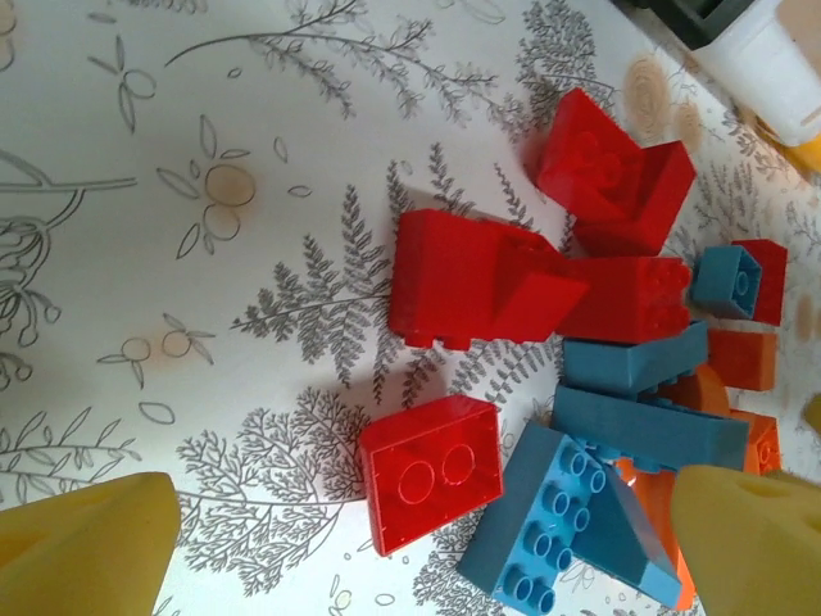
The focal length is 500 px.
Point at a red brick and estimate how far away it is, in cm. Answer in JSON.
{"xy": [430, 471], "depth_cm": 14.9}
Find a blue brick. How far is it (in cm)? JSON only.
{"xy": [552, 520], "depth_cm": 18.7}
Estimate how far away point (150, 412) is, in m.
0.123
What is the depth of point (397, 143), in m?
0.162
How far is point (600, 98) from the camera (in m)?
0.224
